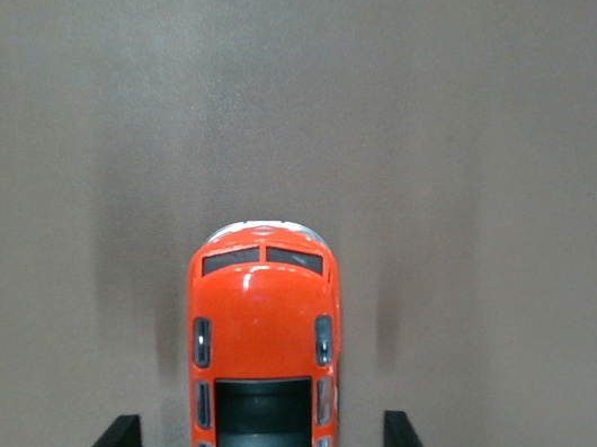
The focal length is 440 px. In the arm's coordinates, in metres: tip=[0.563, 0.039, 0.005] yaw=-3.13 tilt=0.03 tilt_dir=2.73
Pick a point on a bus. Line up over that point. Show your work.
Bus: at (264, 287)
Going straight down, the gripper lands at: (264, 424)
Error right in the picture ~ 0.004 m
Error up in the picture ~ 0.058 m
Picture right, in the arm's axes = (cos(yaw), sin(yaw)) = (cos(-3.13), sin(-3.13)) = (-1.000, -0.012)
Picture up, in the arm's axes = (-sin(yaw), cos(yaw)) = (0.012, -1.000)
Move = error right * picture right + error up * picture up = 0.004 * (-1.000, -0.012) + 0.058 * (0.012, -1.000) = (-0.003, -0.058) m
New position = tip + move = (0.563, 0.039) + (-0.003, -0.058) = (0.560, -0.019) m
Distance to move = sqrt((-0.003)**2 + (-0.058)**2) = 0.058 m
Lined up before the move (within 0.02 m)? 0.058 >= 0.02, so no
